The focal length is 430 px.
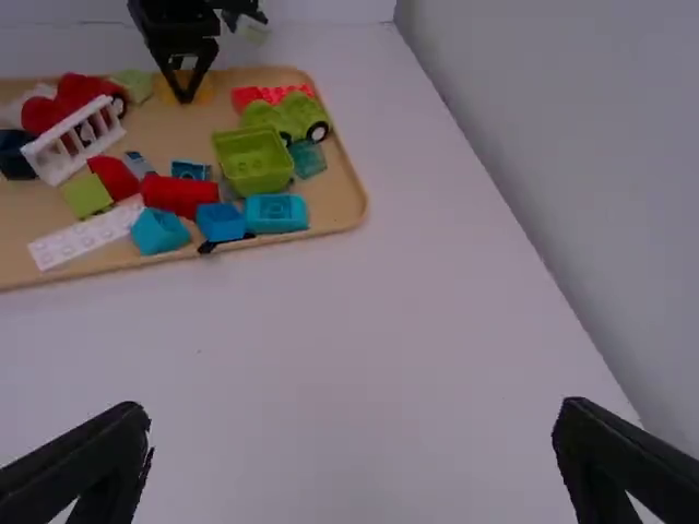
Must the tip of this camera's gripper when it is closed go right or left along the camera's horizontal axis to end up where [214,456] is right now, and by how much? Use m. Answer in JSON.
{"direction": "left", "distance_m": 0.095}

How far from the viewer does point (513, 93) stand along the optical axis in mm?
486

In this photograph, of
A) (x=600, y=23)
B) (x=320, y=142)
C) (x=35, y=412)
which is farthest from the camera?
(x=320, y=142)

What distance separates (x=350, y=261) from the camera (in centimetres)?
40.7

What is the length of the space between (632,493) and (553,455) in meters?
0.311

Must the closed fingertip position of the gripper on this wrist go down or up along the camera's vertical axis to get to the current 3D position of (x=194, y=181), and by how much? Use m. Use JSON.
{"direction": "up", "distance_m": 0.112}

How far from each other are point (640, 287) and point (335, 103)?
39.1 cm

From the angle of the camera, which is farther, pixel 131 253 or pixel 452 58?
pixel 452 58

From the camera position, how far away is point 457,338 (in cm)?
38.0

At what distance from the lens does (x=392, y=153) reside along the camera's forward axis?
0.503m

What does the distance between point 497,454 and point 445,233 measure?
21.7 cm

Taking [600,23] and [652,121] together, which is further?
[600,23]

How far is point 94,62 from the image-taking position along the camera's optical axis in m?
0.509

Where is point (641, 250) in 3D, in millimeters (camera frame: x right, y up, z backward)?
(254, 14, -370)

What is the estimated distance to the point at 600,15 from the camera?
0.372 m

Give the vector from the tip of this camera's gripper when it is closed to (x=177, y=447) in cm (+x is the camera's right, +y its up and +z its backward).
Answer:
(-12.1, -9.0, -20.0)

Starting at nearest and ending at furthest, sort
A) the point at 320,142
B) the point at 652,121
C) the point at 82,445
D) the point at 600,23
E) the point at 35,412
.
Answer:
1. the point at 82,445
2. the point at 35,412
3. the point at 652,121
4. the point at 600,23
5. the point at 320,142

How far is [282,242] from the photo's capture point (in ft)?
1.331

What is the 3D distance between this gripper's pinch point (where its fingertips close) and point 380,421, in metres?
0.249

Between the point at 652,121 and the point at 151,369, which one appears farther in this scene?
the point at 652,121

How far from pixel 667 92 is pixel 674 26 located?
0.151 ft

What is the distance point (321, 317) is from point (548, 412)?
20.7 centimetres

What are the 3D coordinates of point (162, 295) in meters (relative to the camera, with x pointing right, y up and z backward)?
(-0.157, -0.024, -0.356)

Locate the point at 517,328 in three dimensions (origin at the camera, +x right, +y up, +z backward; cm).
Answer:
(15.5, -5.7, -39.7)

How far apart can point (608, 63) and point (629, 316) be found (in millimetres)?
226

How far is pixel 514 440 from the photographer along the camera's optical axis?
337 mm

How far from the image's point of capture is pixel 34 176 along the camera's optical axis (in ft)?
1.295
